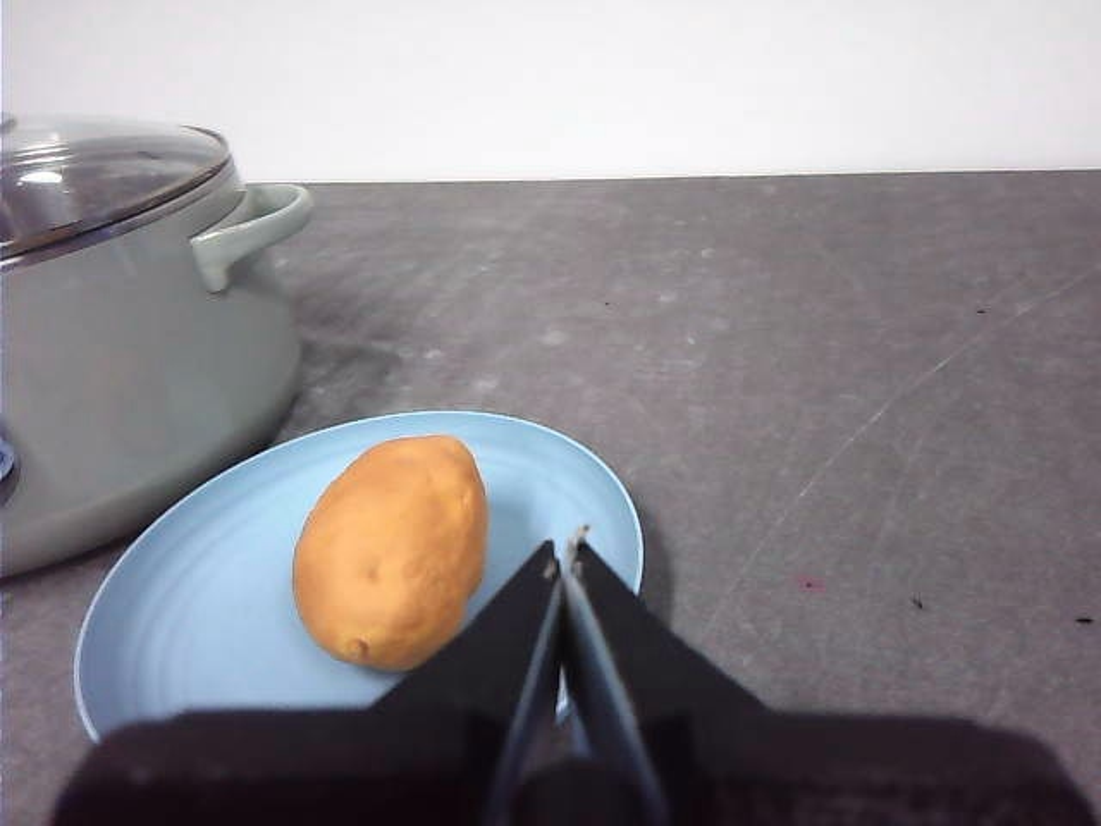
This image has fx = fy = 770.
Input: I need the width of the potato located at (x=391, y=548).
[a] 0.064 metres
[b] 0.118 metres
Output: [a]
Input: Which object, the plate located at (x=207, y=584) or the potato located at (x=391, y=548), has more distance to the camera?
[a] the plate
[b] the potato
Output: [a]
